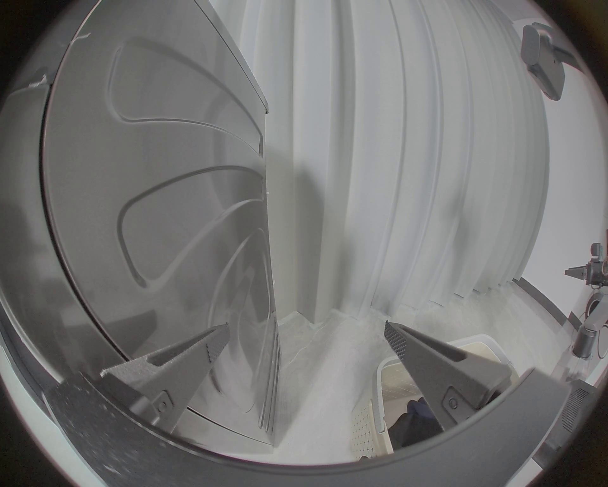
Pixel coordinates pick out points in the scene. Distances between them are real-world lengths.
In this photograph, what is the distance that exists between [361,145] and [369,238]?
345 mm

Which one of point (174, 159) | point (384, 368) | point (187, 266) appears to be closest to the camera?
point (174, 159)

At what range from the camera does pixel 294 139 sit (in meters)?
0.504

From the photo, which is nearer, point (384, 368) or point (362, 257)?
point (384, 368)

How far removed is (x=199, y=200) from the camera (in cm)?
11.0

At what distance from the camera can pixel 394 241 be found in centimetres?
65.5

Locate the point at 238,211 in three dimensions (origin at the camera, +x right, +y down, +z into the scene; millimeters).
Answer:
(-79, -38, 191)

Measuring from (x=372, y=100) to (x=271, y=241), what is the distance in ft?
2.001

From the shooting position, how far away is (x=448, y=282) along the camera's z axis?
2.406ft

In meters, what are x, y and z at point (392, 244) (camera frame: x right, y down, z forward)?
(0.388, 0.005, 0.663)

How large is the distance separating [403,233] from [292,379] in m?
0.720

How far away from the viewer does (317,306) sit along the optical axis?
696 mm

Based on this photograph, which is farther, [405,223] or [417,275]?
[417,275]

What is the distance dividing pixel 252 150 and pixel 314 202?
0.326 m

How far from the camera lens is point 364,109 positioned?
1.487ft

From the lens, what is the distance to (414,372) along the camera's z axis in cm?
6.1

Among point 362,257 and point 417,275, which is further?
point 417,275

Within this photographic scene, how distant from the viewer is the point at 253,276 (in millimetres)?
254

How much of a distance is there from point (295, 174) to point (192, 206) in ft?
1.642

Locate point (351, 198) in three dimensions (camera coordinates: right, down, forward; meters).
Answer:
(0.183, -0.169, 0.602)

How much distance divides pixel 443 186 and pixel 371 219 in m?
0.384

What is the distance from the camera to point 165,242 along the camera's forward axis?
7.6cm

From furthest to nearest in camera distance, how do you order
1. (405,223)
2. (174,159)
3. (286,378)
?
(405,223) → (286,378) → (174,159)
